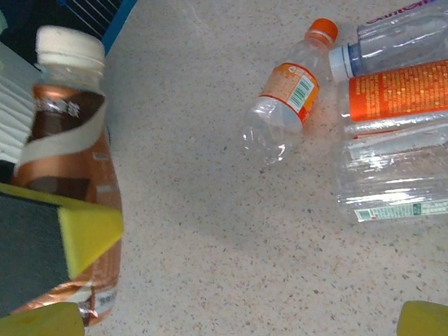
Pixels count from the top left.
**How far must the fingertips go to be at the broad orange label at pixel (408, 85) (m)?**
Approx. 0.222 meters.

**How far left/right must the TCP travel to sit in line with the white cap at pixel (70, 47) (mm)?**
84 millimeters left.

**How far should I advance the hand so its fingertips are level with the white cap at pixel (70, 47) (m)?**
Approx. 0.107 meters.

